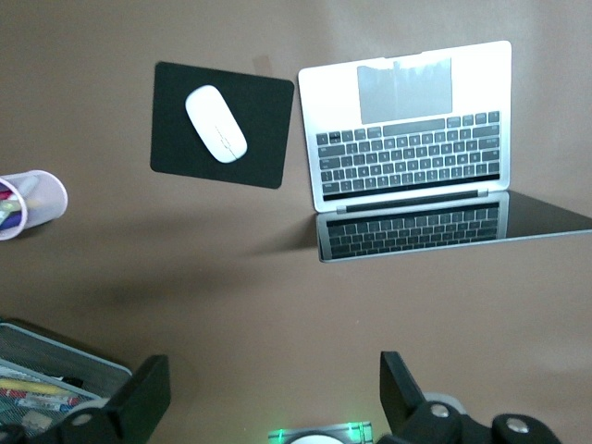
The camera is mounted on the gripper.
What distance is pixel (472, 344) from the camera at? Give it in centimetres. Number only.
61.9
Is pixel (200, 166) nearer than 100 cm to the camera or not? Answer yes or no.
Yes.
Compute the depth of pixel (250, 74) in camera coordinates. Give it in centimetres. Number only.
51.9
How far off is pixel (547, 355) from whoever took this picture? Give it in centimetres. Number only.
62.0
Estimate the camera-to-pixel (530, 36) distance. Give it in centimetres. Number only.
50.1
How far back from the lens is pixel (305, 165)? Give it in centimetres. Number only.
55.1
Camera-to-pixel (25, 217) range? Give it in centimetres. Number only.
48.4
